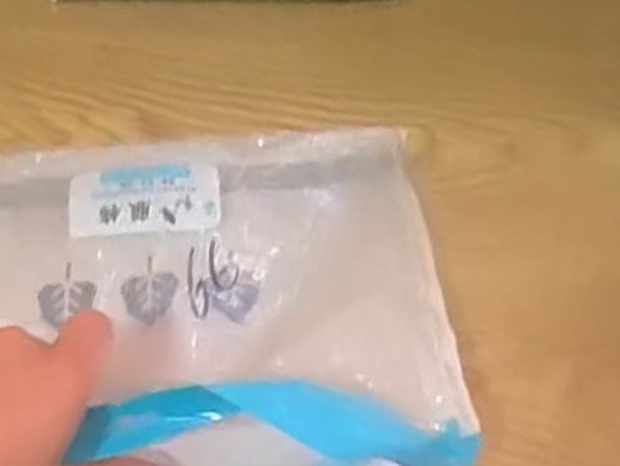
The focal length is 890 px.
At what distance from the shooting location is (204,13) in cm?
61.6

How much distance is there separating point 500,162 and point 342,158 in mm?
93

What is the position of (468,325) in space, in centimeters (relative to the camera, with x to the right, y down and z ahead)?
(7.8, 4.6, 44.4)

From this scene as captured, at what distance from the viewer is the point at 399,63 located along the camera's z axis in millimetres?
586

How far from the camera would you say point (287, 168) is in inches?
19.70

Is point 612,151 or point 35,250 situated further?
point 612,151

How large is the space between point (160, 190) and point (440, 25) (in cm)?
23.7

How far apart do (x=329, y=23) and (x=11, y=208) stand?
0.253 meters

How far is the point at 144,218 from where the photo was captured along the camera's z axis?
0.478 metres

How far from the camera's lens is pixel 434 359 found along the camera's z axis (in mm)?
382

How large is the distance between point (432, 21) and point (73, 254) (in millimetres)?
295

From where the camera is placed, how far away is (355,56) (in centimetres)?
58.9

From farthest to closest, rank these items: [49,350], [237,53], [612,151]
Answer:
[237,53] > [612,151] > [49,350]

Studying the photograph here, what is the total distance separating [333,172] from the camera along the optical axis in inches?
19.38

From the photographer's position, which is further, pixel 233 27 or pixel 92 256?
pixel 233 27

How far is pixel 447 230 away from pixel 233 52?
0.203m

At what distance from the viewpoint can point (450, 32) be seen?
602mm

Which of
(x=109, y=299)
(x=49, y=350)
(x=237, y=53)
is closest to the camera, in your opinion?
(x=49, y=350)

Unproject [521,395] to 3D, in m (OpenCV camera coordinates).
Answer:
(0.100, 0.077, 0.422)

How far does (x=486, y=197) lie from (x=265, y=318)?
0.488ft

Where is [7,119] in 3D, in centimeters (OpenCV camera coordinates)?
(-18.7, -7.0, 54.5)

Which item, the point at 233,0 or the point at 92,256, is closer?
the point at 92,256

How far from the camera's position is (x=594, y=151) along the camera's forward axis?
53.1cm
